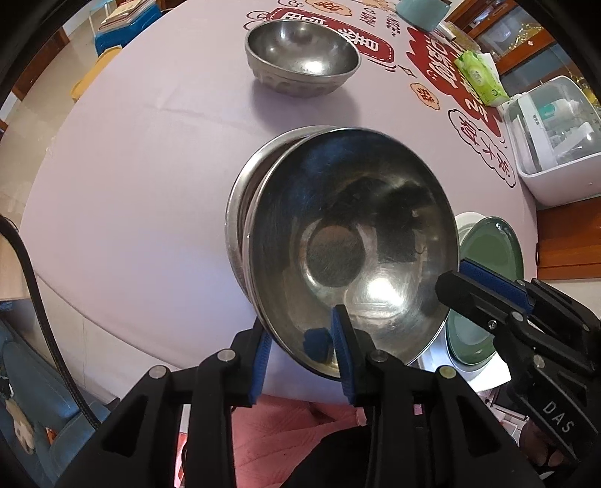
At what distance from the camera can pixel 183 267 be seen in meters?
0.17

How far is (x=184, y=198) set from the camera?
170mm

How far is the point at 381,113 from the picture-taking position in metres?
0.22

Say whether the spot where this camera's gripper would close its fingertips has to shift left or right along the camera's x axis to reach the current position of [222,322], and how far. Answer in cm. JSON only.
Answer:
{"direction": "left", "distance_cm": 6.0}

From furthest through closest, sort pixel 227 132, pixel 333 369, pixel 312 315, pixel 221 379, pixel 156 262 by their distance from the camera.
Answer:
pixel 227 132 → pixel 156 262 → pixel 312 315 → pixel 333 369 → pixel 221 379

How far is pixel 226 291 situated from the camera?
6.80 inches

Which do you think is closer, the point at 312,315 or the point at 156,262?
the point at 312,315

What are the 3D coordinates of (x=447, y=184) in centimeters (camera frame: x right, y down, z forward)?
(18.4, -8.8, 23.5)

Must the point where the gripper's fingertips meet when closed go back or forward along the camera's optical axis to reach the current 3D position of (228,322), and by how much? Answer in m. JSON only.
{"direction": "forward", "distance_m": 0.041}

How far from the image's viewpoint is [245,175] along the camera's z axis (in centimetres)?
12.5

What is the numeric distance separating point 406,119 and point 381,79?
71 mm

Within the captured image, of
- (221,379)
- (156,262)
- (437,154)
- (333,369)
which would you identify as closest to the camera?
(221,379)

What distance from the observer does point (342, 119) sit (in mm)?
208

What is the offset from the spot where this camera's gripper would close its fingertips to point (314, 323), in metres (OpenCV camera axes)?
(0.008, 0.001, -0.012)

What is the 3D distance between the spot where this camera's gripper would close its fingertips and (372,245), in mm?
63

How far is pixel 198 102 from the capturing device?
177 millimetres

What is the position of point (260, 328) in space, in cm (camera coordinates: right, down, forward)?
(-1.6, 3.1, 9.3)

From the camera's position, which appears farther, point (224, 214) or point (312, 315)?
point (224, 214)

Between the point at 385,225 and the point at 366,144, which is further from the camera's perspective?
the point at 385,225

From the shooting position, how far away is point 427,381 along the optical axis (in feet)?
0.21

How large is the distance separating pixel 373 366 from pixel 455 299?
0.202 feet

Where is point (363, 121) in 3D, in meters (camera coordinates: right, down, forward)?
(0.070, -0.145, 0.214)

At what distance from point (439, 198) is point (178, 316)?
20.2cm

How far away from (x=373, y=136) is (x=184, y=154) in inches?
6.21

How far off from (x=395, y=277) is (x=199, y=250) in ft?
0.47

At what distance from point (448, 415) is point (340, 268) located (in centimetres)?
10.4

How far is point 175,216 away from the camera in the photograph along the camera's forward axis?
167 millimetres
